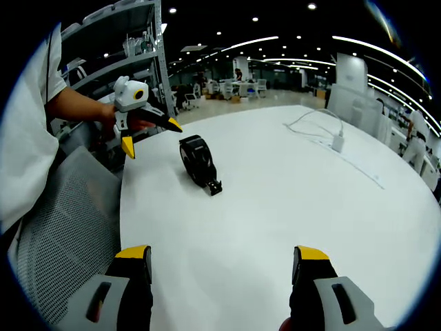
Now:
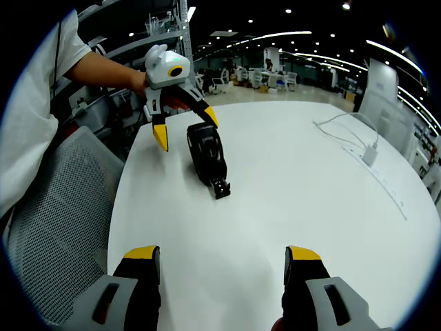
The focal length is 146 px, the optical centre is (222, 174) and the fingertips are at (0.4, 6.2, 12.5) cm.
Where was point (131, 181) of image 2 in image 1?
[133, 191]
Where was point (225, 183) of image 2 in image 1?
[216, 182]
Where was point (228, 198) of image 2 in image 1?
[221, 194]
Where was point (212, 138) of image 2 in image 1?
[203, 147]
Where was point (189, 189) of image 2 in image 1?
[186, 191]
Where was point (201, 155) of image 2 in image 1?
[196, 161]
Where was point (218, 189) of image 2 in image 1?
[212, 187]
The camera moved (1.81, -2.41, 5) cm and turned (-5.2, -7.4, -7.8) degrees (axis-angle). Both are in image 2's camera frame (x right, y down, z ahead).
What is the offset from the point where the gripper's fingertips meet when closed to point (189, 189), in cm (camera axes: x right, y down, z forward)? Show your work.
Same point in image 1: (186, 191)
Lens distortion: small
Corrected for the turn = (186, 191) rotated by (5.2, 7.4, 7.8) degrees = (205, 174)
Shift in x = 205 - 189 = 16 px
Pixels from centre = 205 - 222 = -17 px
Depth = (focal length * move right - pixels from centre * move ahead) / shift = (146 * 1.81 - (-17) * 5) / 16 = (264.26 - (-85)) / 16 = 349.26 / 16 = 21.8 cm
Right of the camera = (x - centre x) * depth / focal length = (189 - 222) * 21.8 / 146 = -4.9 cm
Down from the camera = (y - centre y) * depth / focal length = (189 - 174) * 21.8 / 146 = 2.2 cm
From the fingertips = (right, down, depth) - fingertips = (-4.9, 2.2, 21.8) - (0.4, 6.2, 12.5) = (-5.3, -4.0, 9.3) cm
Between the fingers? no
